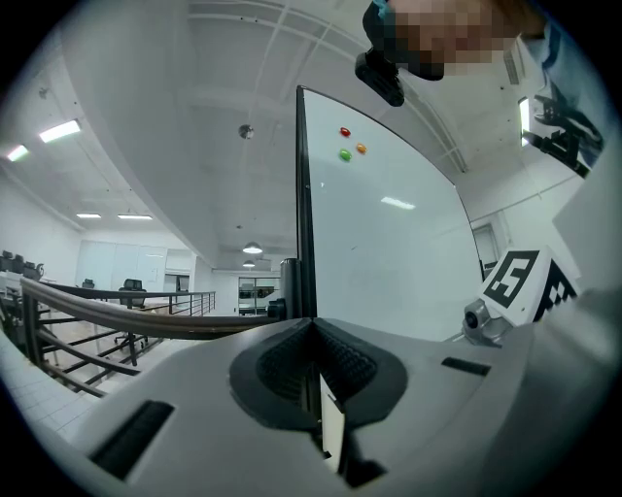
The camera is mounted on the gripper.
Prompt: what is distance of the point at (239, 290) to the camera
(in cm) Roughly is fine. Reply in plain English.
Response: Seen from the camera, the point at (239, 290) lies at a depth of 460 centimeters.

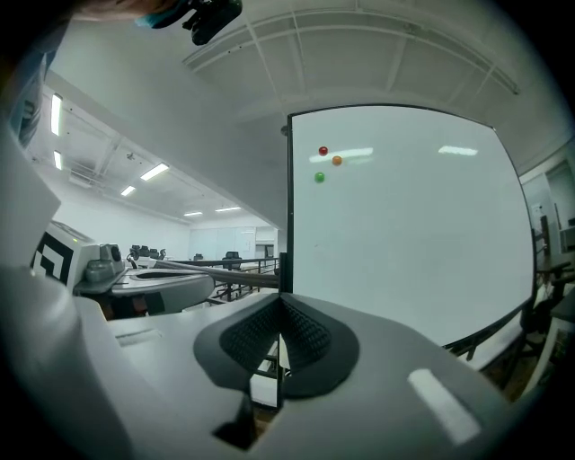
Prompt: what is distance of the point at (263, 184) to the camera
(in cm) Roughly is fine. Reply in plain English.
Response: Seen from the camera, the point at (263, 184) lies at a depth of 320 centimeters.

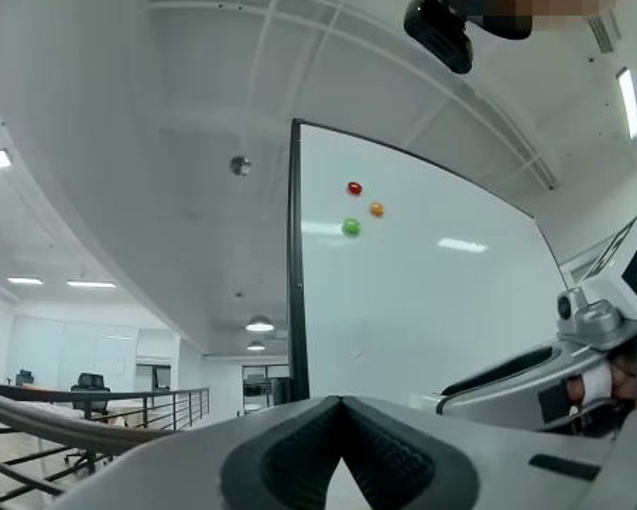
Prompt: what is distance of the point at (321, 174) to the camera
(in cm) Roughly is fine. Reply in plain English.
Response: Seen from the camera, the point at (321, 174) lies at a depth of 41 centimeters.

